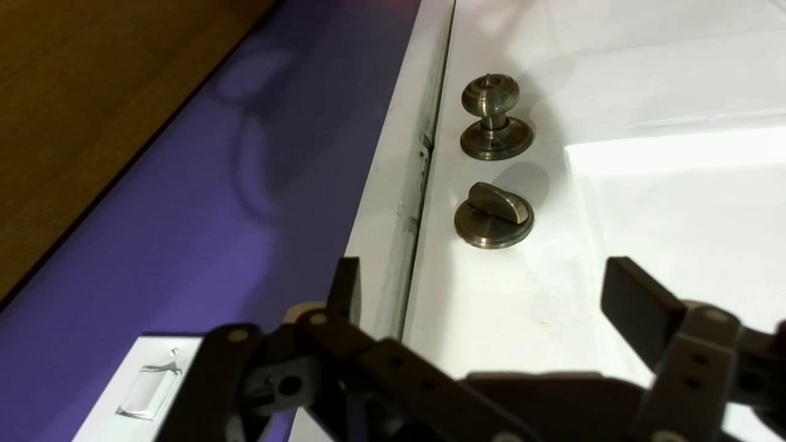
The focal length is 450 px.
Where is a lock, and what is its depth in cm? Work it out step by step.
Position in the image: (494, 218)
Opposite edges: (459, 205), (528, 234)
Apparent size = √((528 - 459)² + (234 - 205)²) = 75 px
Actual size ≈ 6.0 cm
Depth = focal length × actual size / apparent size = 450 × 6.0 / 75 = 36.0 cm
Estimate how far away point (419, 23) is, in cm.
64.7
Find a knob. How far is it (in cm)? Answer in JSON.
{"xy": [491, 113], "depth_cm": 39.9}
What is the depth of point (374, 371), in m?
0.089
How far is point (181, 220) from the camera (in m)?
0.454
